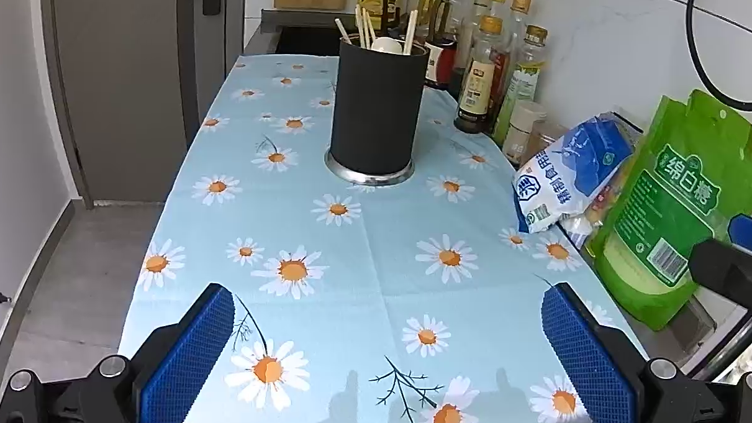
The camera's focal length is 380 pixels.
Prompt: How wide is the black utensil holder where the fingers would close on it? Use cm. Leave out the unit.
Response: 10.0

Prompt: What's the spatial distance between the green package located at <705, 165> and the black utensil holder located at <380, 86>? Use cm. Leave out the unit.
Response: 34.8

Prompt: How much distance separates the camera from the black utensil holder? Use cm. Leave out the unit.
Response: 41.2

